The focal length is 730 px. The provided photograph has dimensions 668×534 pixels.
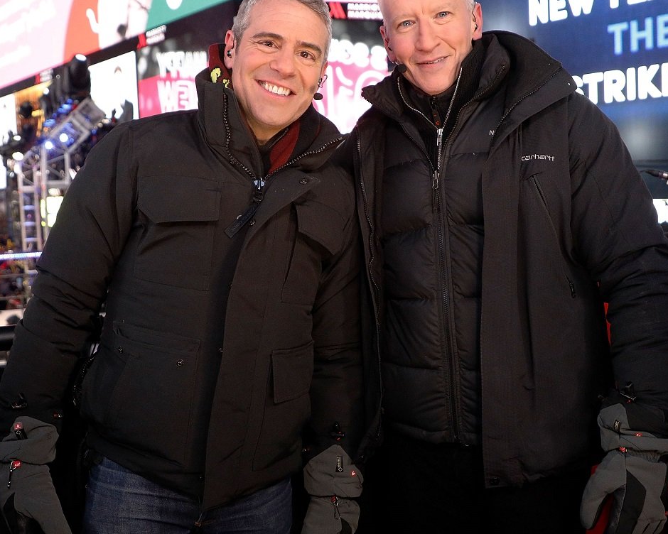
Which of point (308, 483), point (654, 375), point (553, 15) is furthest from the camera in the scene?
point (553, 15)

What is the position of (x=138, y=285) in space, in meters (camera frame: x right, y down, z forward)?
(-0.37, 0.04, 1.43)

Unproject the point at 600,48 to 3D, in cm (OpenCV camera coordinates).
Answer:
(165, -135, 449)

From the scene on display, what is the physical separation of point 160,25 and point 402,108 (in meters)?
7.24

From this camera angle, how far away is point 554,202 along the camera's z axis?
4.83ft

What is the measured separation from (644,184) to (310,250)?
0.68m

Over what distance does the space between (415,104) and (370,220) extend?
0.97 ft

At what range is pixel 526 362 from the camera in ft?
4.89

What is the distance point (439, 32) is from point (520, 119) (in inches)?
11.8

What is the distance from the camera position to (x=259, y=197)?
1465 mm

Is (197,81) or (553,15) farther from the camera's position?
(553,15)

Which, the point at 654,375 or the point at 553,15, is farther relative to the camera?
the point at 553,15

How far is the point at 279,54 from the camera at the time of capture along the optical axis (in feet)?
5.07

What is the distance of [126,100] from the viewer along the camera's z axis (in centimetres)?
937

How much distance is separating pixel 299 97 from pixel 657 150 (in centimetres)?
337

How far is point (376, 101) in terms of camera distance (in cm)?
167

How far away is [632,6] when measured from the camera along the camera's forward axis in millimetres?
4287

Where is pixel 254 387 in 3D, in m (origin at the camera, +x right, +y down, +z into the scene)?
(-0.16, 0.24, 1.44)

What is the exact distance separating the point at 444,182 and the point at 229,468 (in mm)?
729

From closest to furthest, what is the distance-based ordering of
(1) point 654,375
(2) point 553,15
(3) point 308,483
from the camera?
1. (1) point 654,375
2. (3) point 308,483
3. (2) point 553,15

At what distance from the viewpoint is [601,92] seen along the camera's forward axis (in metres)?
4.54

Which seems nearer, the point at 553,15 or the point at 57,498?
the point at 57,498

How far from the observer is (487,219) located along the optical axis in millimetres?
1473
